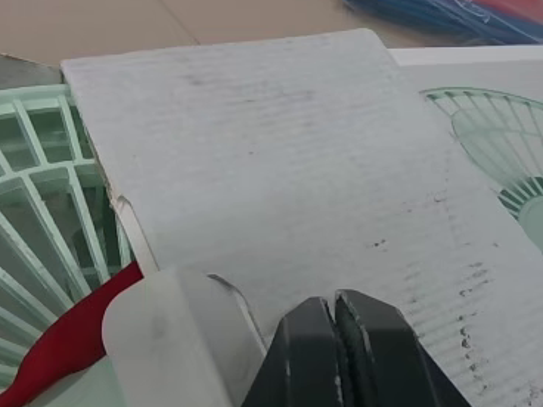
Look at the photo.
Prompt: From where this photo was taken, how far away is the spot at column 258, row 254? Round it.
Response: Estimated at 11 cm.

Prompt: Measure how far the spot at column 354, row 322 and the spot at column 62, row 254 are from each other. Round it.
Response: Around 7 cm.

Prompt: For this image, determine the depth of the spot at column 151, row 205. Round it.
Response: Roughly 11 cm from the viewpoint.

